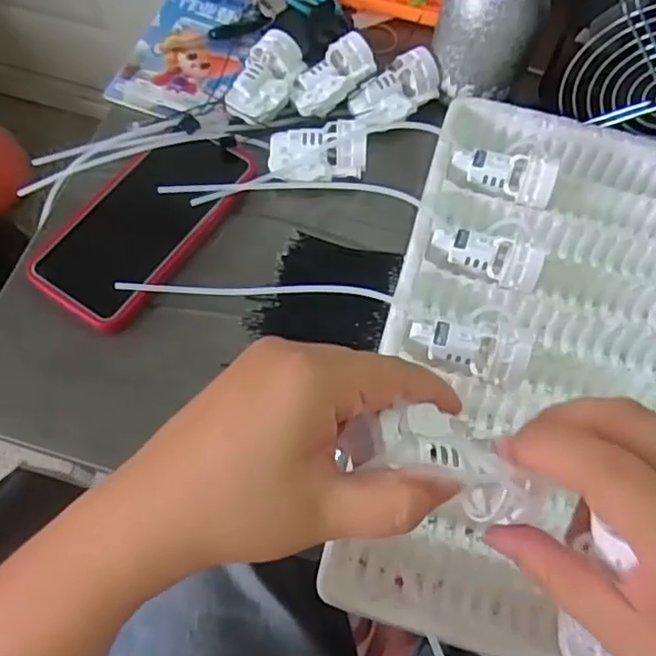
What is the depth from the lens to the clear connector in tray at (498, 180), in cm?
41.3
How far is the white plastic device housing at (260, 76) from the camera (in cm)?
45.9
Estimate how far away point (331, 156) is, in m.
0.426
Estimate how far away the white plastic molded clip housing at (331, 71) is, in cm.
46.4
